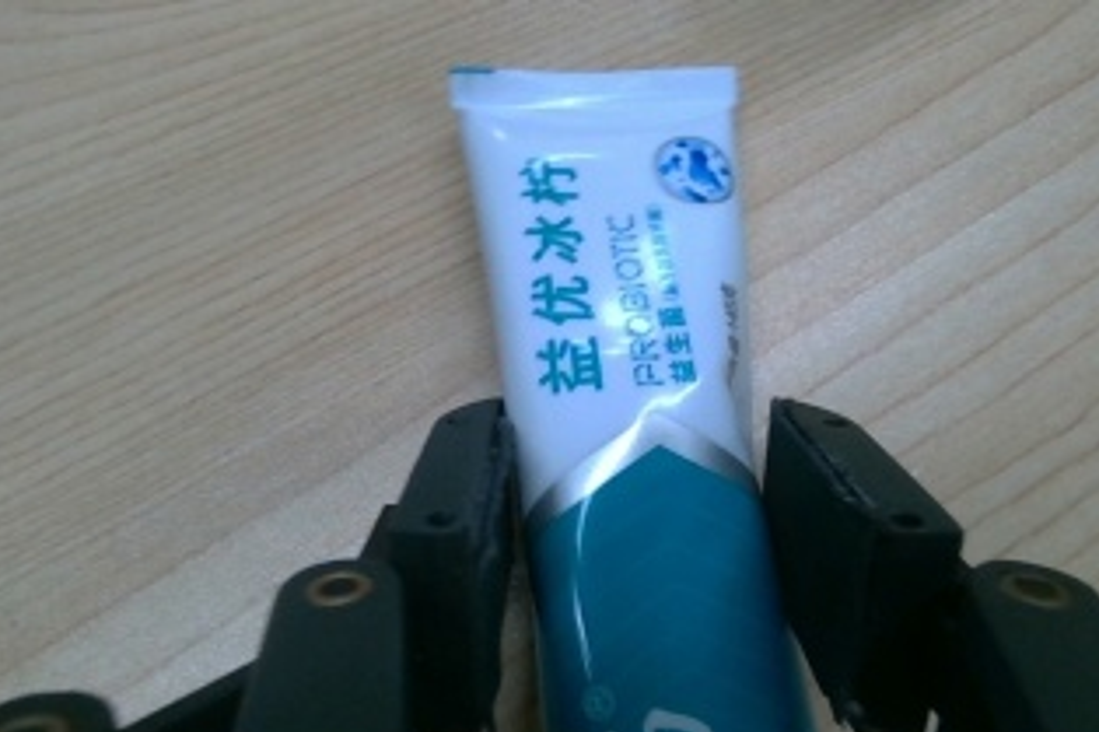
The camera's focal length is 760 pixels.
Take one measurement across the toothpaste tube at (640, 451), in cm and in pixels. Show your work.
True size ≈ 2.6 cm
Opposite edges: (524, 467), (746, 438)
Size in pixels = √((746 − 524)² + (467 − 438)²) = 224 px
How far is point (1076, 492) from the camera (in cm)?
11.3
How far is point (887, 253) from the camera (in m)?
0.124
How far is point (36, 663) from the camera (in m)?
0.107
